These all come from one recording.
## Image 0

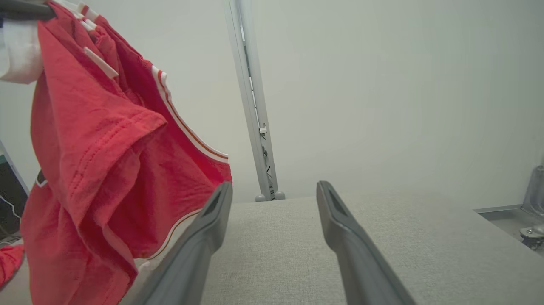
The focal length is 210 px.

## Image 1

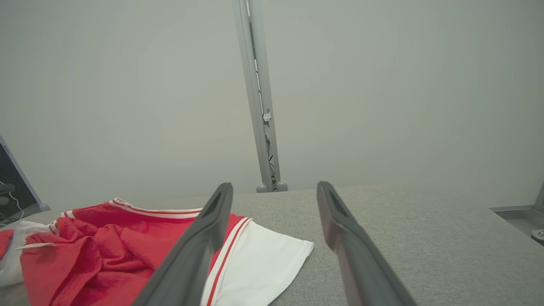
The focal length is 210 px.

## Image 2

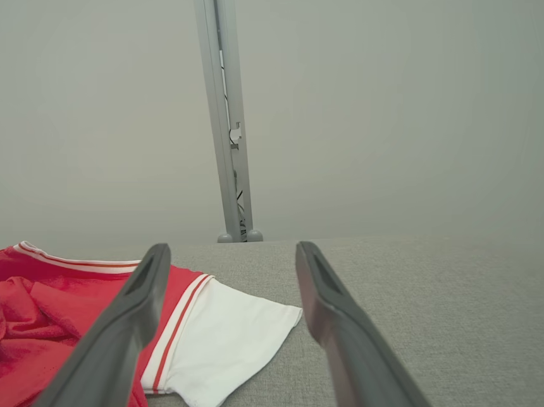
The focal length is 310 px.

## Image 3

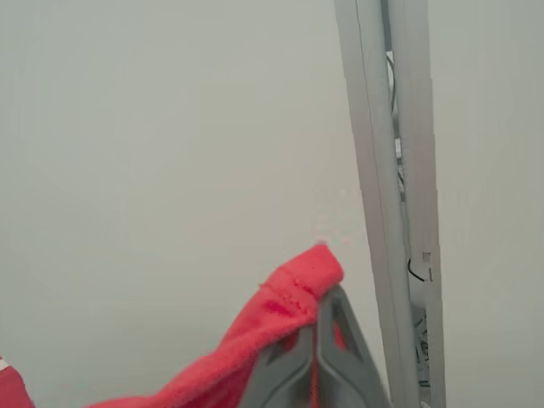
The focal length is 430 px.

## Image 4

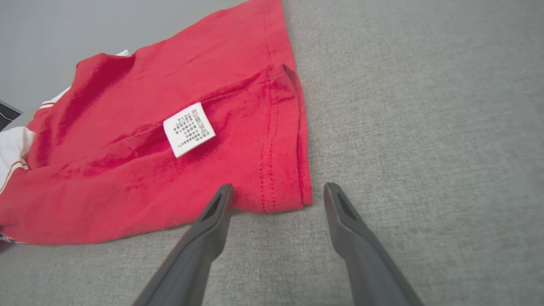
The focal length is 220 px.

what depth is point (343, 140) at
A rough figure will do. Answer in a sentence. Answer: The distance between the camera and point (343, 140) comes out to 115 mm.
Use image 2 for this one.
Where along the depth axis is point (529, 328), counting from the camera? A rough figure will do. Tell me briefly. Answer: Looking through the camera, point (529, 328) is about 276 mm away.
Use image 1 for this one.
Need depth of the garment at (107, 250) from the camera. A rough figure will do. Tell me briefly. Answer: The garment at (107, 250) sits 259 mm from the camera.
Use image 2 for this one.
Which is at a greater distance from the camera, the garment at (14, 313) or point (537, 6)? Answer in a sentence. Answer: Comparing the garment at (14, 313) with point (537, 6), the object at greater depth is point (537, 6).
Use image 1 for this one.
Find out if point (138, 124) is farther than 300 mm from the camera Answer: Yes
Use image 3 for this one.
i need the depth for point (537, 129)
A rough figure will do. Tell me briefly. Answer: The camera depth at point (537, 129) is 307 mm.
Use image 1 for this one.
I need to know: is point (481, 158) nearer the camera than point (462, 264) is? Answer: No
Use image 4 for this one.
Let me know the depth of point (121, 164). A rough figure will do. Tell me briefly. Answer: In camera coordinates, point (121, 164) has a depth of 165 mm.
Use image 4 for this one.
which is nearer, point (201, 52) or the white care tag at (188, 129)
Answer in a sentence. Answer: Of point (201, 52) and the white care tag at (188, 129), nearest the camera position is the white care tag at (188, 129).
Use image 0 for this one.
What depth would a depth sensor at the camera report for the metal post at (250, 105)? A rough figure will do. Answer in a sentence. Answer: In camera coordinates, the metal post at (250, 105) has a depth of 672 mm.
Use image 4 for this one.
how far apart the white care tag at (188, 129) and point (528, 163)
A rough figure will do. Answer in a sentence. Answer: The white care tag at (188, 129) and point (528, 163) are 154 mm apart.
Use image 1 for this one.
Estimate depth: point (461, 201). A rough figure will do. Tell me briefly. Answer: Point (461, 201) is at a depth of 350 mm.
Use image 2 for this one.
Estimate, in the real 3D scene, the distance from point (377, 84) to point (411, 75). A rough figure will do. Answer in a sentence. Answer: Taking depth into account, point (377, 84) and point (411, 75) are 63 mm apart.
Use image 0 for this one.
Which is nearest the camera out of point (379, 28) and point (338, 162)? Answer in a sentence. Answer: From the camera's viewpoint, the closer of point (379, 28) and point (338, 162) is point (379, 28).
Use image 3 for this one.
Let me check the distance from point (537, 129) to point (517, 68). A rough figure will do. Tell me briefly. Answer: The distance separating point (537, 129) and point (517, 68) is roughly 47 mm.
